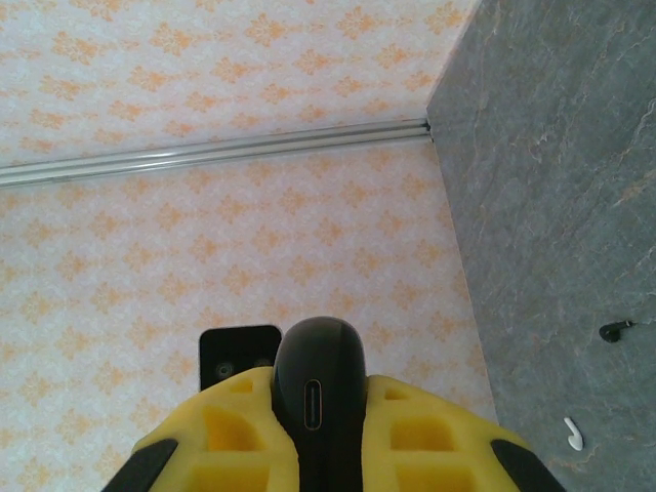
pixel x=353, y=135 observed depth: 0.813 m
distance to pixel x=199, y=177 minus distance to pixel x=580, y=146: 0.424 m
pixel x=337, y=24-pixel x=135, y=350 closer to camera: pixel x=337, y=24
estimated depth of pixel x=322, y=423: 0.074 m
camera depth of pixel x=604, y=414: 0.399 m
